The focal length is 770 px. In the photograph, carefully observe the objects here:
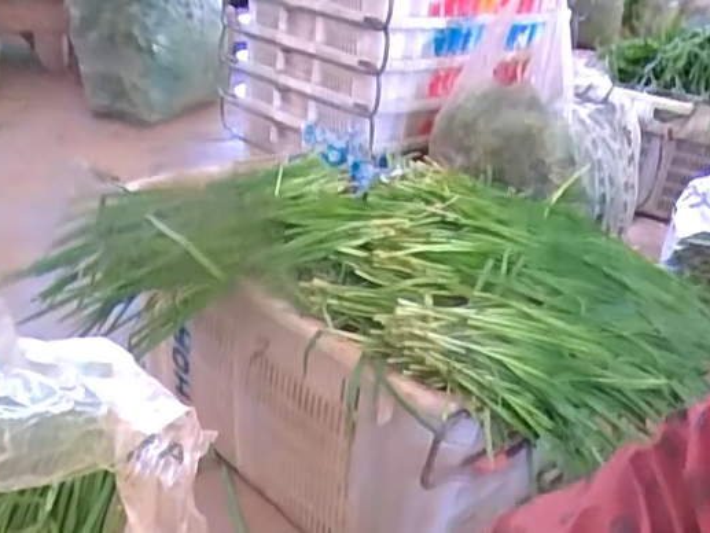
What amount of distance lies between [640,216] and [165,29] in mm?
1324

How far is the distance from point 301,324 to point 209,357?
9.76 inches

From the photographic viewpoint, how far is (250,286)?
2.781 ft

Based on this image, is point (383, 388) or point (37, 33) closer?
point (383, 388)

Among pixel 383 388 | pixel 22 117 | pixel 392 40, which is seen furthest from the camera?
pixel 22 117

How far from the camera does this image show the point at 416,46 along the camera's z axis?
4.105 ft

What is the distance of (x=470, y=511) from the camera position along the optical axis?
893 millimetres

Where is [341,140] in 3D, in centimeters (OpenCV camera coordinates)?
(-1.9, -17.4, 106.3)

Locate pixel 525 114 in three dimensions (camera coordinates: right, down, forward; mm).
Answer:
(264, -236, 1203)

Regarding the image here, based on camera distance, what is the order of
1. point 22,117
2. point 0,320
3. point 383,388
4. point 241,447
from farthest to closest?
point 22,117, point 241,447, point 383,388, point 0,320

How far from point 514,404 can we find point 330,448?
23.5 cm

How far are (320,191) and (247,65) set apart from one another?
0.552 m

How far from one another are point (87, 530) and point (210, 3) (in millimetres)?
1669

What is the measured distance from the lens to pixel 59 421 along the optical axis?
53.0 centimetres

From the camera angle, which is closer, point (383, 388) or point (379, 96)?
point (383, 388)

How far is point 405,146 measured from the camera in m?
1.416

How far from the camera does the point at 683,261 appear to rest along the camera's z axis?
153.2 centimetres

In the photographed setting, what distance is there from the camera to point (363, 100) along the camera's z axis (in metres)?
1.280

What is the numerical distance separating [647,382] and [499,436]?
0.170m

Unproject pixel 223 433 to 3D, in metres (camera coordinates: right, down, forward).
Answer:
(-0.183, 0.232, 1.063)

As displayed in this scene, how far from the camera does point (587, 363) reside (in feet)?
2.597

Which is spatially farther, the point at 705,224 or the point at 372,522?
the point at 705,224

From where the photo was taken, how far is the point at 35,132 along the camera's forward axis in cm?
176.0
